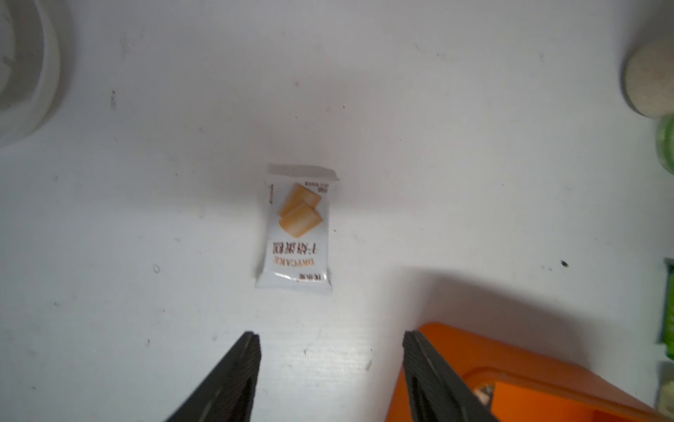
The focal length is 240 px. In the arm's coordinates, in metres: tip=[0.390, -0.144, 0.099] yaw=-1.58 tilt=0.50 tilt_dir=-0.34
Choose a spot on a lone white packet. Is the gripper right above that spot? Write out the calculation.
Lone white packet: pixel (297, 226)
Spot straight below the gripper: (316, 285)
Error right in the image ≈ -0.012 m
Error up in the image ≈ 0.038 m
Image right, in the arm's axes = (cos(yaw), sin(yaw)) = (cos(-1.58), sin(-1.58)) = (-0.009, -1.000)
Image up, in the arm's axes = (-sin(yaw), cos(yaw)) = (1.000, -0.009)
Move = error right * image right + error up * image up = -0.012 * (-0.009, -1.000) + 0.038 * (1.000, -0.009) = (0.038, 0.012) m
Goal = tip + move = (0.390, -0.144) + (0.038, 0.012) = (0.428, -0.132) m
Length of the move = sqrt(0.038^2 + 0.012^2) = 0.040 m
Lined up (within 0.02 m)? 0.040 >= 0.02, so no
